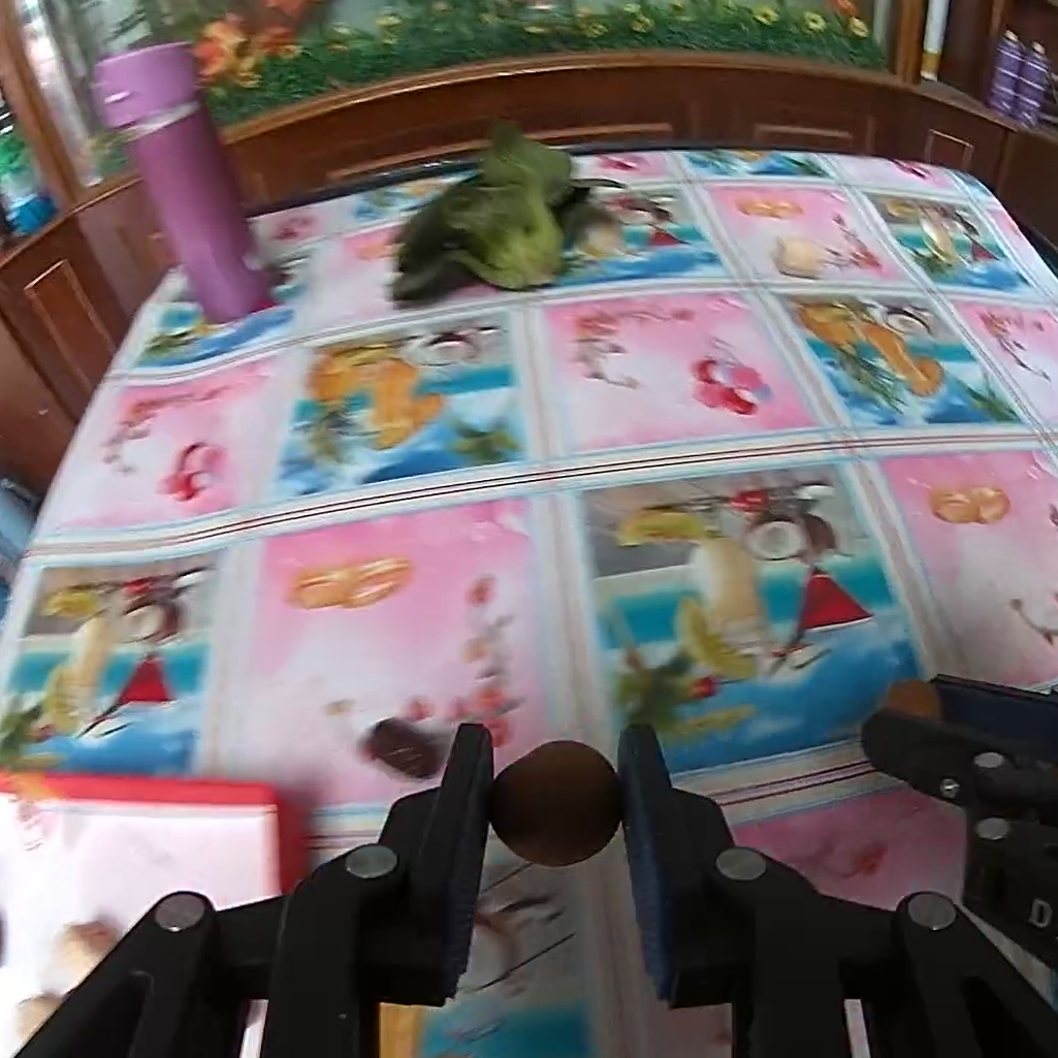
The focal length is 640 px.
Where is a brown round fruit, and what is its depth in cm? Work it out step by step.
Pixel: (554, 806)
Edges: (502, 842), (613, 770)
Size in the image = sqrt((613 - 502)**2 + (842 - 770)**2) = 132 px
Real size ~ 2.4 cm
Depth = focal length * real size / size in the image = 640 * 2.4 / 132 = 11.6 cm
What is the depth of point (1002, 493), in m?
0.258
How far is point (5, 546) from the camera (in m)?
1.121
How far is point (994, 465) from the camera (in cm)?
26.8
